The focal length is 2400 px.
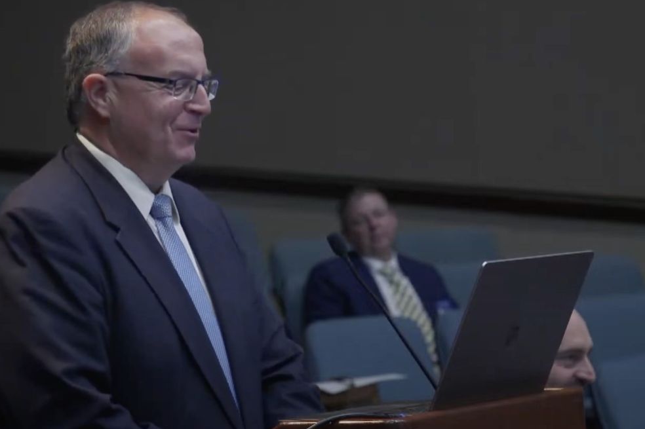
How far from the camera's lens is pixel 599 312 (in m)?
7.13

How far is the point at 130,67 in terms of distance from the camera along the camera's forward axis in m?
3.64

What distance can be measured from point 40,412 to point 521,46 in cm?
758

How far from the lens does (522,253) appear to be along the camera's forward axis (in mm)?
10785

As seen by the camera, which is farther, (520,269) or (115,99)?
(115,99)

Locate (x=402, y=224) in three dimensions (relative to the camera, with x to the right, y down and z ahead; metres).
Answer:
(0.37, 0.05, 11.11)

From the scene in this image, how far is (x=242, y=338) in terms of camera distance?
3824 millimetres

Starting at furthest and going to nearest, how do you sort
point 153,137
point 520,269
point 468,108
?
1. point 468,108
2. point 153,137
3. point 520,269

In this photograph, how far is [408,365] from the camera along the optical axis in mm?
6832

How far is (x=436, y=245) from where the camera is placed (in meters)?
9.83

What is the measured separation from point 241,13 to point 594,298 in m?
4.31

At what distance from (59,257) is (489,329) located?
0.69m

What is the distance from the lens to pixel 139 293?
355cm

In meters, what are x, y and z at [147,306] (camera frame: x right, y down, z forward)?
(-0.26, 0.14, 3.55)

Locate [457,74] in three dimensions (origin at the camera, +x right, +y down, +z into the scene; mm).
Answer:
(611, -637, 10892)

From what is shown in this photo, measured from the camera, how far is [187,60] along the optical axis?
366cm

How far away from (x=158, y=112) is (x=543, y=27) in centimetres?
714

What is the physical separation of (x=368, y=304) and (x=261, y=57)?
3.11m

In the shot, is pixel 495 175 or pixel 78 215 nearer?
pixel 78 215

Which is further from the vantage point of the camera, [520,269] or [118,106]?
[118,106]

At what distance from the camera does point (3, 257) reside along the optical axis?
341 centimetres

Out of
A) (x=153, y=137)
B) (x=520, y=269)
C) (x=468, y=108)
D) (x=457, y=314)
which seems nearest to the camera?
(x=520, y=269)

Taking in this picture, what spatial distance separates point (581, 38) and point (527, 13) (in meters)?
0.28
